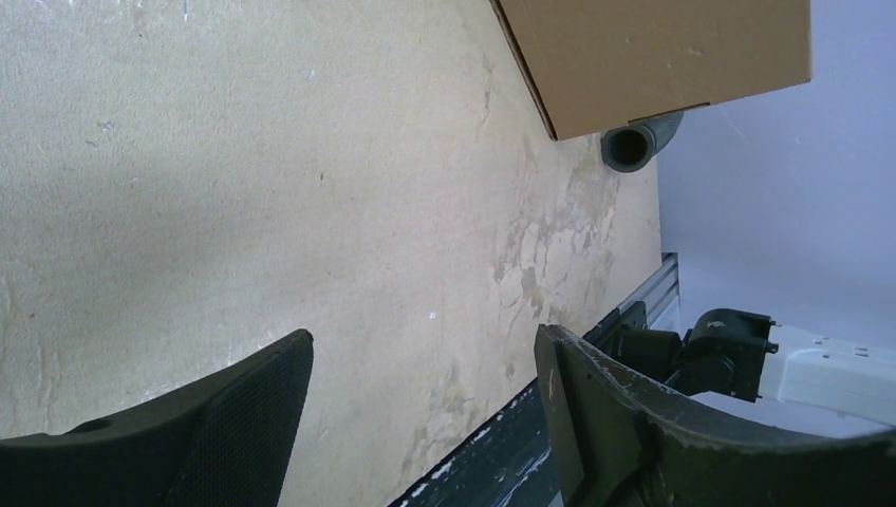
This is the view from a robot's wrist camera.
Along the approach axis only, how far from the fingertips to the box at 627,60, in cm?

25.6 centimetres

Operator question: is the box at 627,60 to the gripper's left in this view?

no

